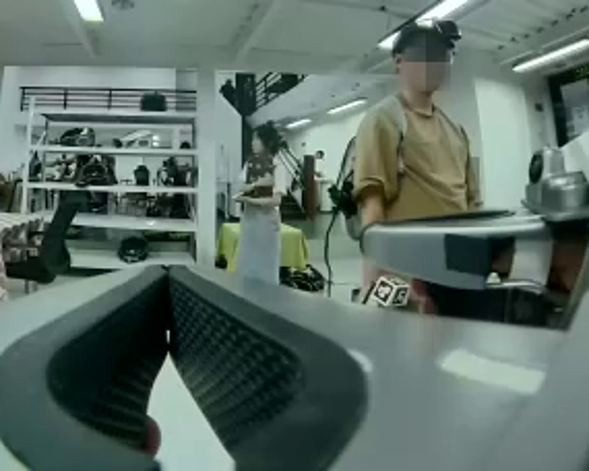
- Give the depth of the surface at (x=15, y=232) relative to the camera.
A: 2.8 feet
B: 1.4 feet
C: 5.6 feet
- C
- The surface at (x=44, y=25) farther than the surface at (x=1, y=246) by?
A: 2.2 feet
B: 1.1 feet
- A
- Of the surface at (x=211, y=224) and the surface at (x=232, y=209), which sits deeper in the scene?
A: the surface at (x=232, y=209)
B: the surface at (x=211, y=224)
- A
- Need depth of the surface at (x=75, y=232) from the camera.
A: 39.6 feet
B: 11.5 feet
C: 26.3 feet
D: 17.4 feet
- B
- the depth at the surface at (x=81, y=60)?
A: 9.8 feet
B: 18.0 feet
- A
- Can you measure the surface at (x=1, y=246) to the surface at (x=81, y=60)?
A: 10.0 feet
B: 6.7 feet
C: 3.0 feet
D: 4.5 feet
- A
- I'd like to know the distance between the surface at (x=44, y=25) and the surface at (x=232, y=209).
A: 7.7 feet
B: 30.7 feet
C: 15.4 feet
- C
